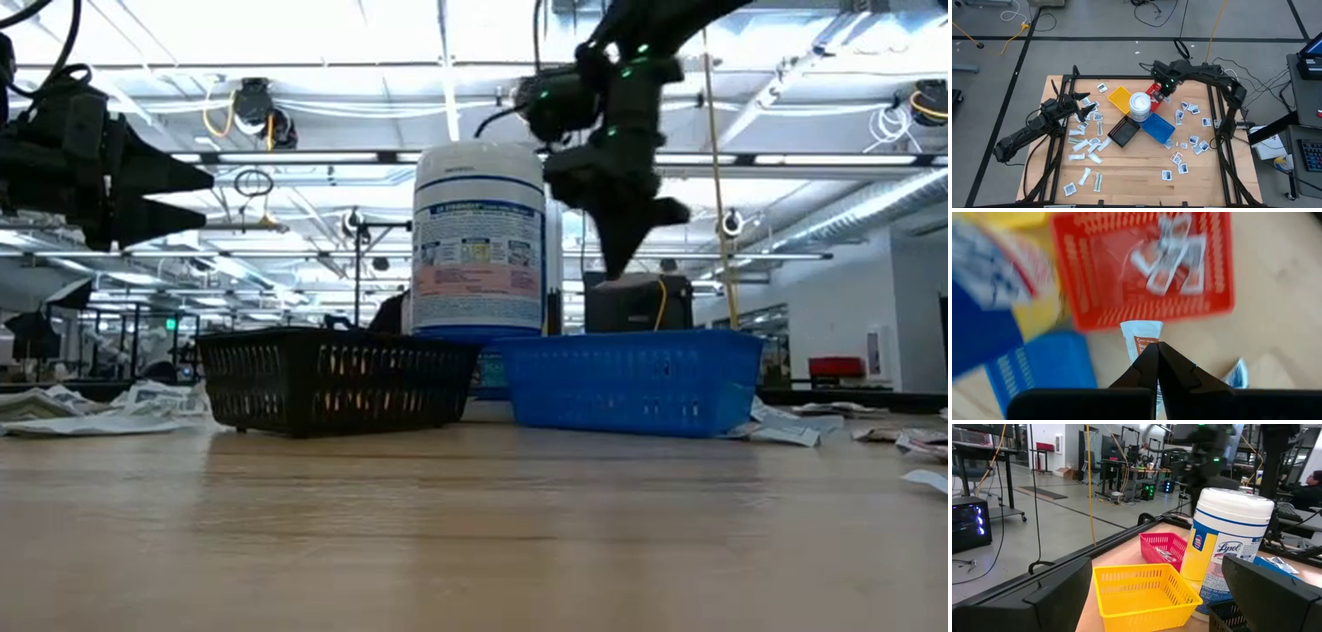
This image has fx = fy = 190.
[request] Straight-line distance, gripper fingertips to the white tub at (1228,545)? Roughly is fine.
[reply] 18cm
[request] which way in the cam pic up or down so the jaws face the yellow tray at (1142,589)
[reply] down
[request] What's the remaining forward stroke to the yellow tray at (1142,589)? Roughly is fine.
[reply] 20cm
